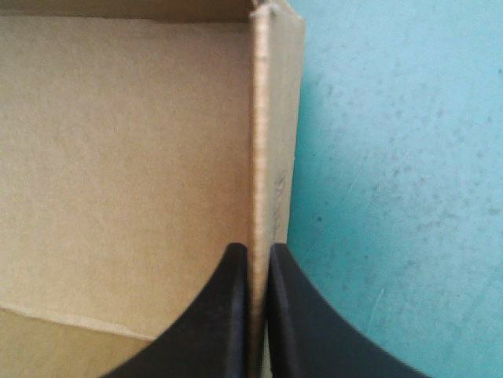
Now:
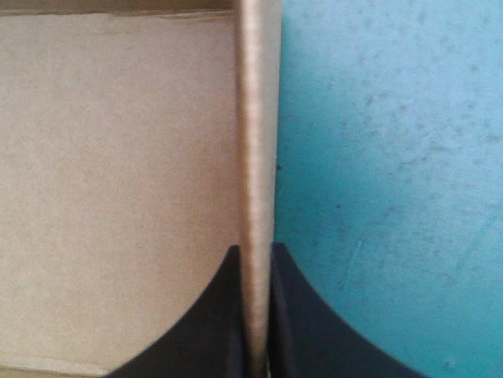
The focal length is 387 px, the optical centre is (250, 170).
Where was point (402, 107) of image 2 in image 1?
[422, 179]
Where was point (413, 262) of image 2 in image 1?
[427, 311]
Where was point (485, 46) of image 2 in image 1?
[488, 139]
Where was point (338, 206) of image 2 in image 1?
[365, 257]
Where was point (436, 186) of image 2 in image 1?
[448, 246]
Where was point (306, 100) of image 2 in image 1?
[344, 166]
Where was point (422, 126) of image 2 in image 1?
[437, 196]
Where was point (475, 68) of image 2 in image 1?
[480, 155]
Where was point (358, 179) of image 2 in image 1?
[383, 235]
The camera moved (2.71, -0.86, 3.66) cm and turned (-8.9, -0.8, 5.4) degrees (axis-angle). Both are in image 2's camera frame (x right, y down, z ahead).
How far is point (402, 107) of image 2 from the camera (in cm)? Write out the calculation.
Match in image 1: (422, 179)
Lens distortion: small
With the camera's turn undone = (422, 179) rotated by (8.9, 0.8, -5.4) degrees = (428, 102)
Disparity in x = 428 - 402 = 26 px
Pixels from centre = 428 - 250 = 178 px
Depth = (focal length × move right - pixels from centre × move ahead) / disparity = (387 × 2.71 - 178 × 3.66) / 26 = (1048.77 - 651.48) / 26 = 397.29 / 26 = 15.3 cm
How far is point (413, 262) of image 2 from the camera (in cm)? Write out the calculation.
Match in image 1: (427, 311)
Lens distortion: small
With the camera's turn undone = (427, 311) rotated by (8.9, 0.8, -5.4) degrees = (436, 230)
Disparity in y = 230 - 262 = -32 px
Pixels from centre = 230 - 170 = 60 px
Depth = (focal length × move down - pixels from centre × move ahead) / disparity = (387 × (-0.86) - 60 × 3.66) / (-32) = (-332.82 - 219.6) / (-32) = -552.42 / (-32) = 17.3 cm
